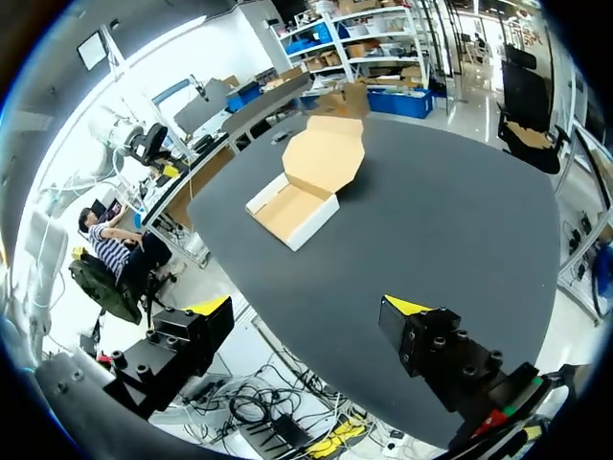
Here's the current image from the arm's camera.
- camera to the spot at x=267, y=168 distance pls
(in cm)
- about 66.6 centimetres
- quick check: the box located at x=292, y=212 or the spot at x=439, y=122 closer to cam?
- the box located at x=292, y=212
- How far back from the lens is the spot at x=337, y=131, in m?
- about 0.426 metres
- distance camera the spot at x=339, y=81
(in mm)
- about 2353 millimetres
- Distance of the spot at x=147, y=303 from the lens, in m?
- about 1.391 metres
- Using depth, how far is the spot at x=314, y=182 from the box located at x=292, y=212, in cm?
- about 8.9 centimetres
